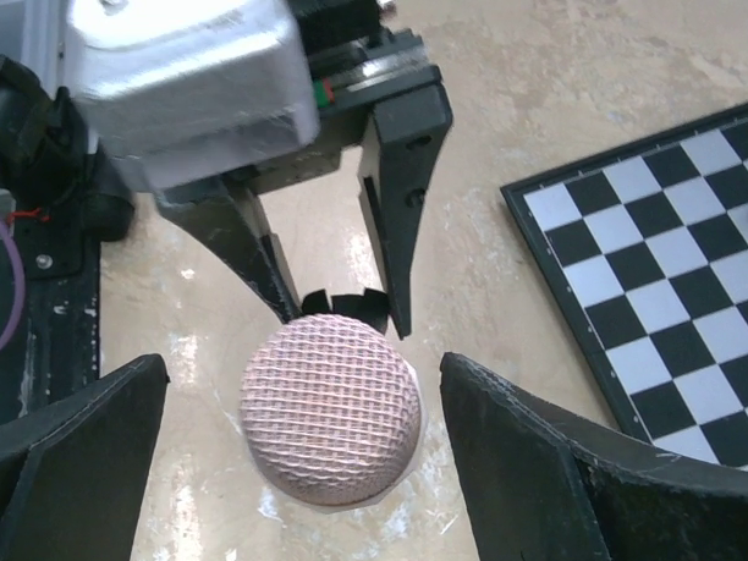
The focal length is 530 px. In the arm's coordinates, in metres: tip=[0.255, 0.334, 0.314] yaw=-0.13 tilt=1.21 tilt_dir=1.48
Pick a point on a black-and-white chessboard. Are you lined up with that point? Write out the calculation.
Black-and-white chessboard: at (678, 278)
Where the gripper would land if lowered vertically: (336, 475)
Error right in the picture ≈ 0.277 m
Error up in the picture ≈ 0.143 m
Picture right, in the arm's axes = (cos(yaw), sin(yaw)) = (cos(-0.13), sin(-0.13)) = (0.992, -0.130)
Picture up, in the arm's axes = (-sin(yaw), cos(yaw)) = (0.130, 0.992)
Move = error right × picture right + error up × picture up = 0.277 × (0.992, -0.130) + 0.143 × (0.130, 0.992) = (0.293, 0.106) m
Goal = tip + move = (0.255, 0.334) + (0.293, 0.106) = (0.548, 0.440) m
Distance to move = √(0.293² + 0.106²) = 0.312 m
Lined up (within 0.02 m)? 0.312 ≥ 0.02, so no
